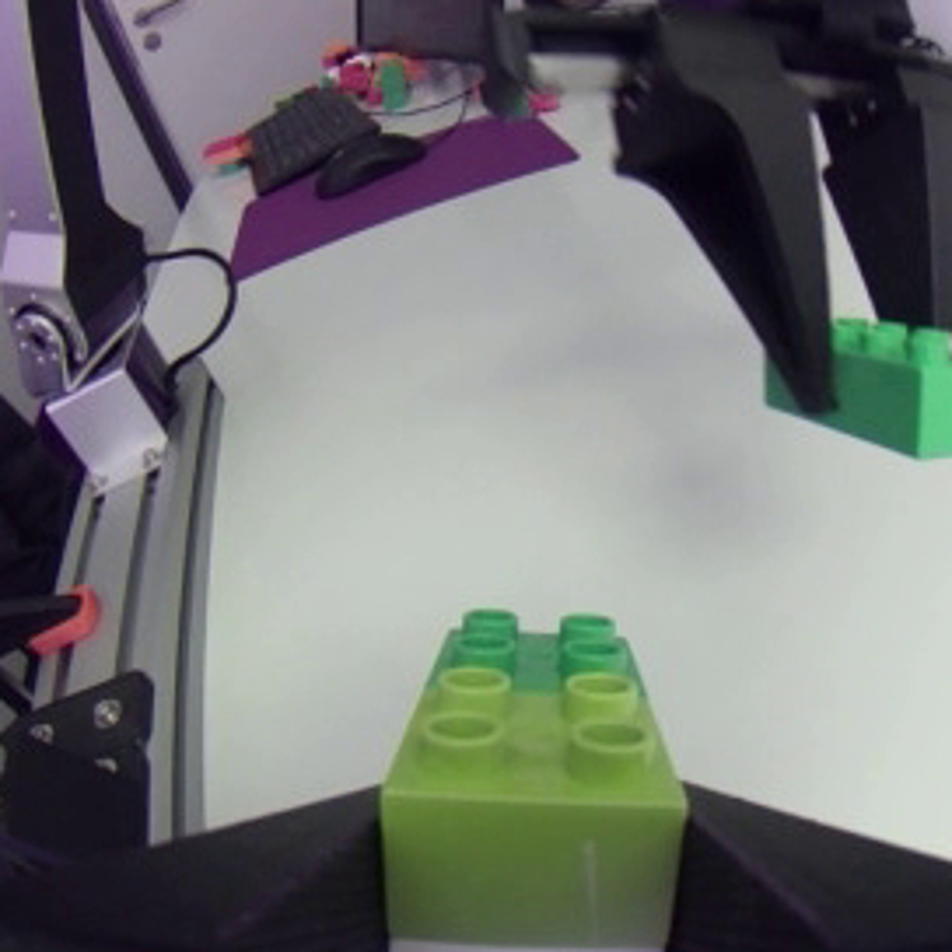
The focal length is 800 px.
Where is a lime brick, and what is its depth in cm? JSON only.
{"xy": [537, 799], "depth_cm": 8.0}
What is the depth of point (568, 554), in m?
0.348
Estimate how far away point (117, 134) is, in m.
2.014
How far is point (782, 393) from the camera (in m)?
0.187
